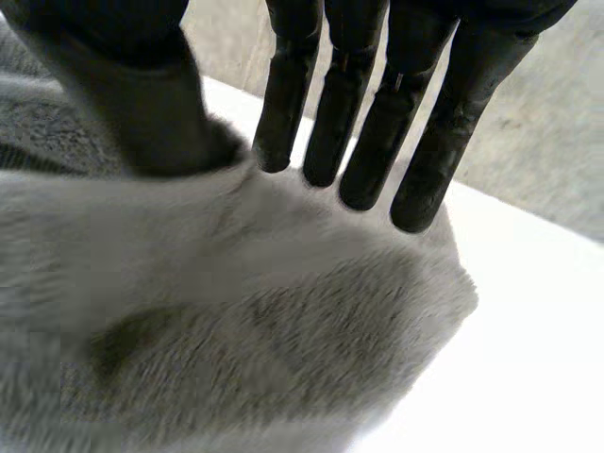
- the spot at pixel (x=538, y=46) camera depth: 50.2 centimeters
- true distance the spot at pixel (x=484, y=211) to the spot at pixel (x=595, y=223): 19.2 centimeters
- depth of the spot at pixel (x=535, y=216): 57.5 centimeters
- d(the spot at pixel (x=521, y=242), the spot at pixel (x=535, y=216)): 13.6 centimeters
